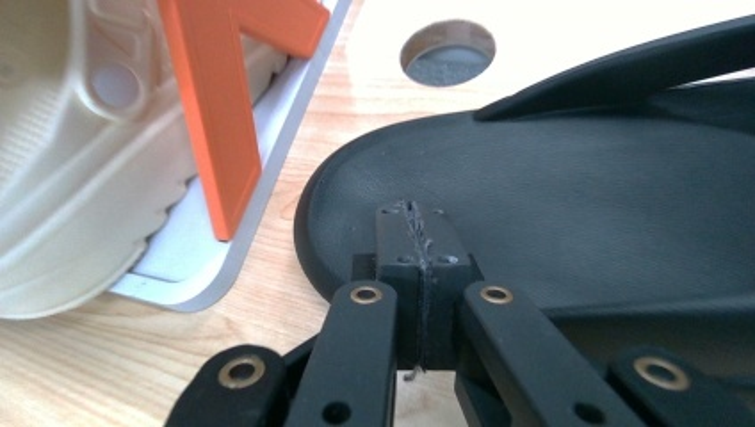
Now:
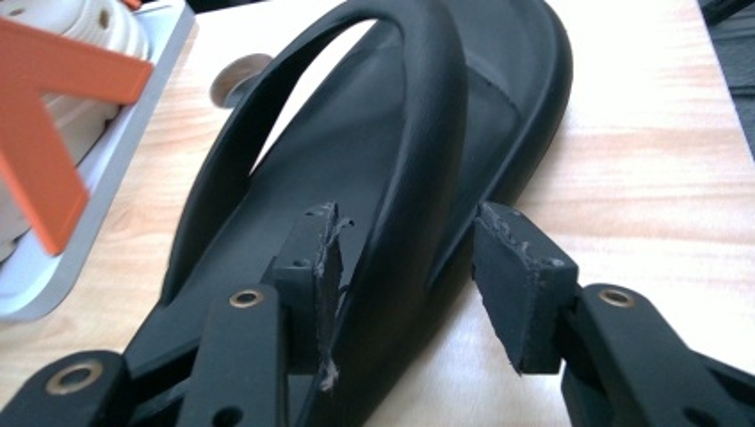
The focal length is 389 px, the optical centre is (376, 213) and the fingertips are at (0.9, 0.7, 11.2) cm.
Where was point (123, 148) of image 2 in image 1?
[296, 111]
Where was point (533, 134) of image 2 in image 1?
out of view
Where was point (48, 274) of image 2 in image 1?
[217, 264]
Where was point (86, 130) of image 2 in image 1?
[257, 81]
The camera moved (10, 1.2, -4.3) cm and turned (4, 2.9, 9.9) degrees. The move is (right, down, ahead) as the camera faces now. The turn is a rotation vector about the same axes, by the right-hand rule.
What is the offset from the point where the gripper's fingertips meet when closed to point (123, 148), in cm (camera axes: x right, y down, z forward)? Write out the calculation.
Match in image 1: (296, 111)
Lens distortion: small
With the camera's turn undone = (296, 111) rotated by (-4, -2.9, -9.9) degrees = (263, 155)
Shift in x = 263 − 123 = 140 px
Pixels from centre = 263 − 376 = -113 px
Depth = (focal length × move right − pixels from centre × move ahead) / shift = (389 × 10 − (-113) × (-4.3)) / 140 = (3890 − 485.9) / 140 = 3404.1 / 140 = 24.3 cm
Right of the camera ≈ -16.0 cm
Down from the camera ≈ -4.1 cm
From the fingertips = (right, down, depth) − fingertips = (-16.0, -4.1, 24.3) − (0.9, 0.7, 11.2) = (-16.9, -4.8, 13.1) cm
Is that point where the fingertips would close? no
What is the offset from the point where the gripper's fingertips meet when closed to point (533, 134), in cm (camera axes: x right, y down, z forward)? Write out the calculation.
Match in image 1: out of view, so can't triangulate
Depth by eye ≈ 14.9 cm
Right of the camera = (x − centre x) × depth / focal length = (533 − 376) × 14.9 / 389 = 6.0 cm
Down from the camera = (y − centre y) × depth / focal length = (134 − 213) × 14.9 / 389 = -3.0 cm
From the fingertips = (right, down, depth) − fingertips = (6.0, -3.0, 14.9) − (0.9, 0.7, 11.2) = (5.1, -3.7, 3.7) cm
Is that point where the fingertips would close? no
